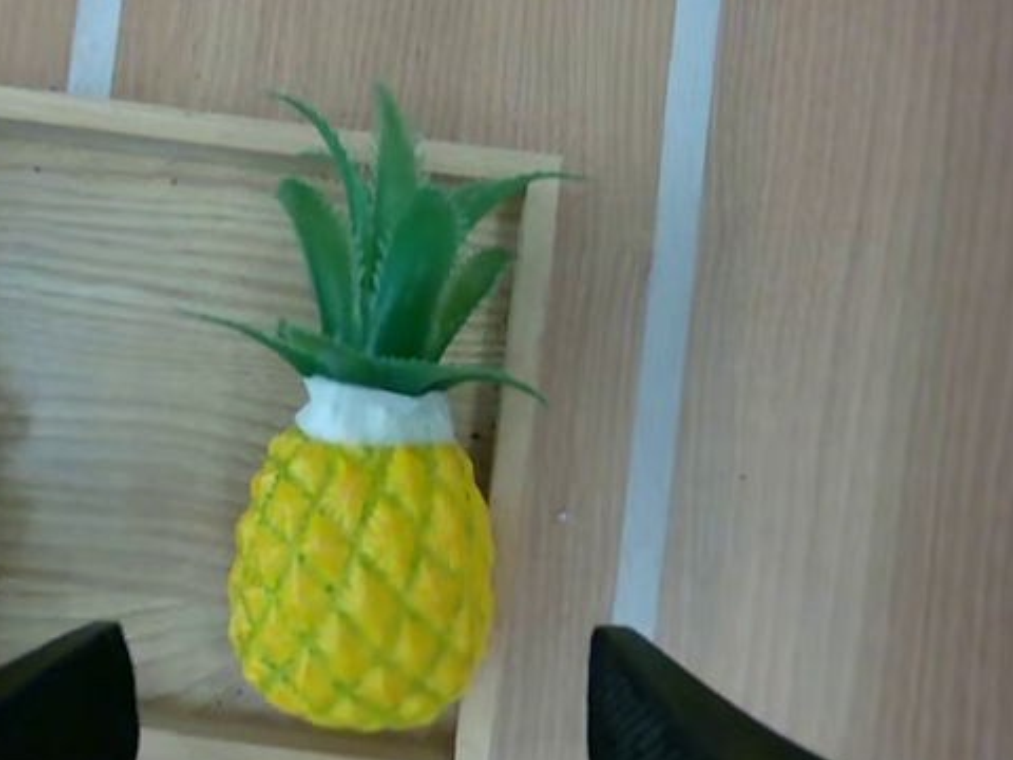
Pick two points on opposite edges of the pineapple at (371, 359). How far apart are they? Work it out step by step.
Physical size ≈ 12.4 cm
Endpoints: (351, 728), (387, 90)
Size in pixels = sqrt((387 - 351)^2 + (728 - 90)^2) = 639 px
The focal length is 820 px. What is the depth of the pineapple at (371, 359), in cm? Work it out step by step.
Distance = focal length * physical size / size in pixels = 820 * 12.4 / 639 = 15.9 cm
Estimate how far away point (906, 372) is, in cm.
21.9
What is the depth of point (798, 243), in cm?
21.9
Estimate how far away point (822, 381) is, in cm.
21.9
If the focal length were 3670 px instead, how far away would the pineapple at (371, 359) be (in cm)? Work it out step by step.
Distance = focal length * physical size / size in pixels = 3670 * 12.4 / 639 = 71.2 cm
